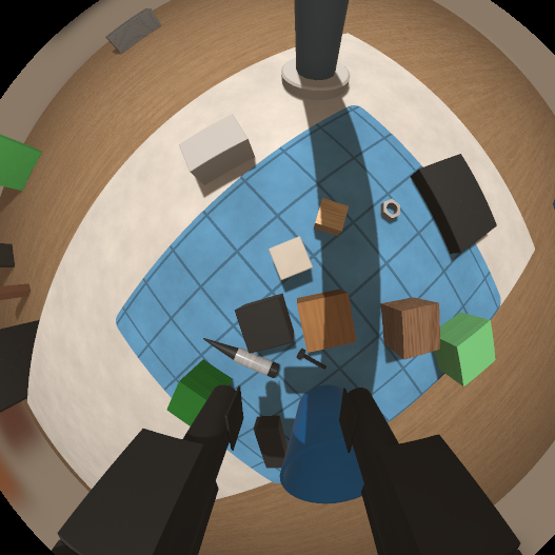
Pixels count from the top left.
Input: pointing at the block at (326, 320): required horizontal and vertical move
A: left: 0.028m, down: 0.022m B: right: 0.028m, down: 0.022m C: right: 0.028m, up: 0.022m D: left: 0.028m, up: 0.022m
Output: C
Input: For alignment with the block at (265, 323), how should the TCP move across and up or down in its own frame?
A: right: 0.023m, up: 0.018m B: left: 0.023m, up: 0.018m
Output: B
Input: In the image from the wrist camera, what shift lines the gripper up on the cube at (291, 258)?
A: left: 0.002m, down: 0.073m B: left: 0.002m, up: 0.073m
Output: B
